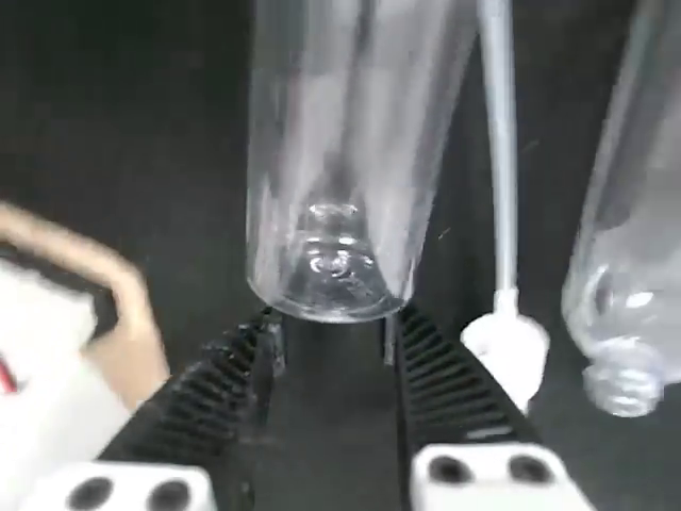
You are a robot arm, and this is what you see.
Point 33,200 is at a depth of 13.4 centimetres.
Comparing how far point 225,450 and point 37,39 are from the camera, the nearer is point 225,450.
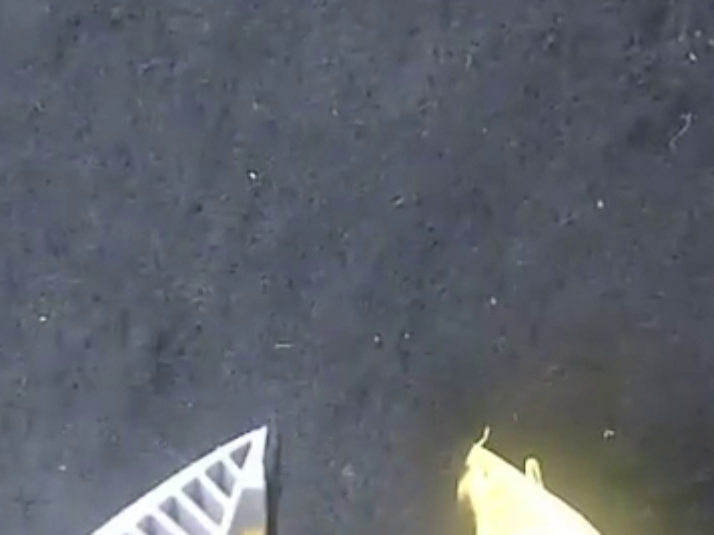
Point 418,31 is at a depth of 16.8 centimetres.
